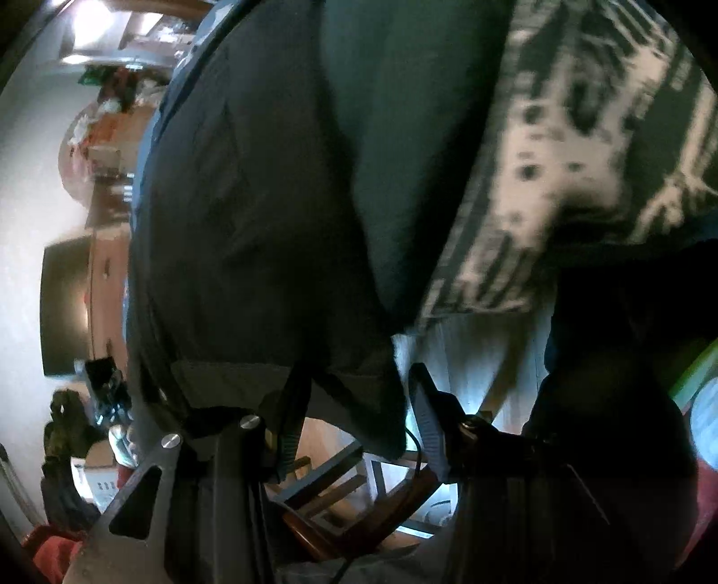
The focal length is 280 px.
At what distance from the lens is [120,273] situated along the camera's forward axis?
1.125 meters
